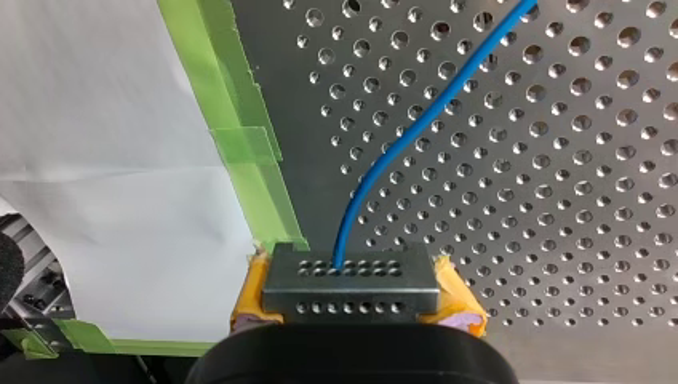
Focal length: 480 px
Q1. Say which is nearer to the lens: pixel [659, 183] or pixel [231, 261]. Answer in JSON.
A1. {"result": "pixel [659, 183]"}

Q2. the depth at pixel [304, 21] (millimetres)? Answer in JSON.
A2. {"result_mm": 249}

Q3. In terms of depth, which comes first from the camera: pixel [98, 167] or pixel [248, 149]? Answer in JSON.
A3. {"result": "pixel [248, 149]"}

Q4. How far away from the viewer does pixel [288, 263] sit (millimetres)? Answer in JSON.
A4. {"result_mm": 120}

